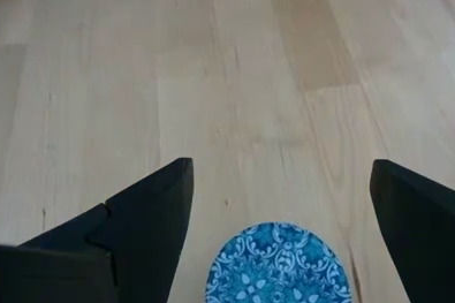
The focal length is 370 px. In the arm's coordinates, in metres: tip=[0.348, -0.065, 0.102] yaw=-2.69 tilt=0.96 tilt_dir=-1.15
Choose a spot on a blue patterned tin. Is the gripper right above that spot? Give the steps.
Blue patterned tin: at (277, 270)
Going straight down, the gripper lands at: (264, 243)
Offset right in the image ≈ 0.005 m
Offset up in the image ≈ -0.011 m
Image right, in the arm's axes = (cos(yaw), sin(yaw)) = (cos(-2.69), sin(-2.69)) = (-0.900, -0.436)
Image up, in the arm's axes = (-sin(yaw), cos(yaw)) = (0.436, -0.900)
Move = offset right * image right + offset up * image up = 0.005 * (-0.900, -0.436) + (-0.011) * (0.436, -0.900) = (-0.009, 0.008) m
Target = tip + move = (0.348, -0.065) + (-0.009, 0.008) = (0.339, -0.057) m
Length of the move = sqrt((-0.009)^2 + 0.008^2) = 0.012 m
Lined up (within 0.02 m)? 0.012 < 0.02, so yes
